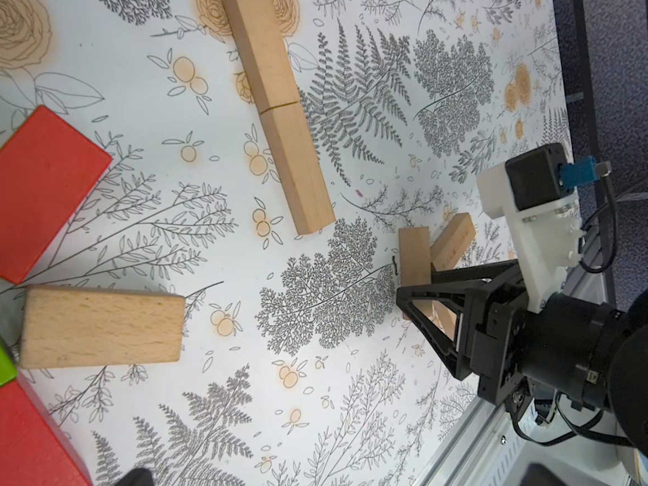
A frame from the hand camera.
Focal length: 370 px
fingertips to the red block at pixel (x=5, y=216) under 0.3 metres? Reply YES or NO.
YES
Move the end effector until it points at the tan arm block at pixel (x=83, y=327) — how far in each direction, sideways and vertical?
left by 0.100 metres, up by 0.000 metres
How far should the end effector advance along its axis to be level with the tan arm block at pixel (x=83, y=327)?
0.063 metres
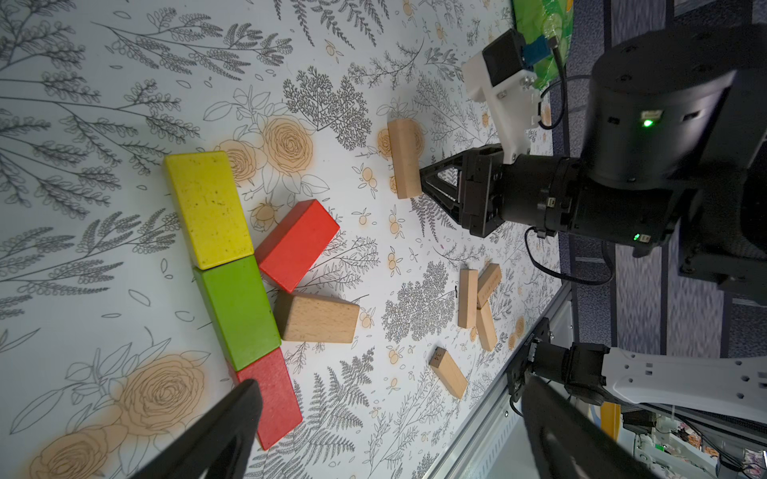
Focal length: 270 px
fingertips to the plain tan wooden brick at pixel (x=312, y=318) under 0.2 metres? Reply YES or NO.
YES
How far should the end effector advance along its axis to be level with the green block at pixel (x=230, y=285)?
0.067 metres
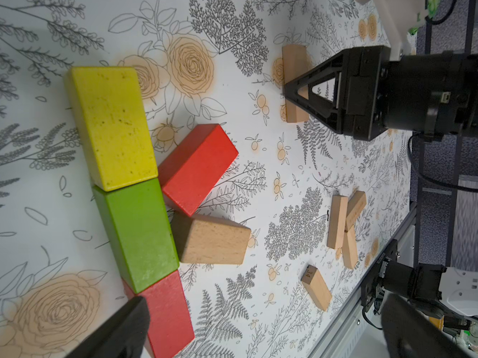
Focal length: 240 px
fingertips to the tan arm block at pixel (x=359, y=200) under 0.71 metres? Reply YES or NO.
YES
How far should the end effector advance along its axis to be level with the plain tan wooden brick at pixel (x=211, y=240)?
0.075 metres
